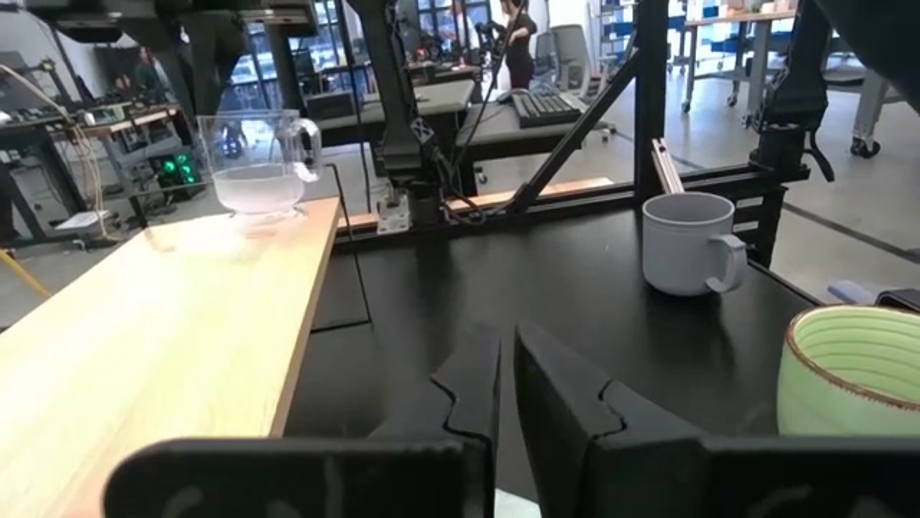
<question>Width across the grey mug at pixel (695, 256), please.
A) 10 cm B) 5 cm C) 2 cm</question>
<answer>A</answer>
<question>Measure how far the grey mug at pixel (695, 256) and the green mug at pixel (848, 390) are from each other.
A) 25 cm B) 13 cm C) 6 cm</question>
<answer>A</answer>
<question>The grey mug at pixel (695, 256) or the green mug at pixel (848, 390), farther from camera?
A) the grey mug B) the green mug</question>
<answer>A</answer>
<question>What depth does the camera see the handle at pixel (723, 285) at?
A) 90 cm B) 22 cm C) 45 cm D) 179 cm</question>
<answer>C</answer>
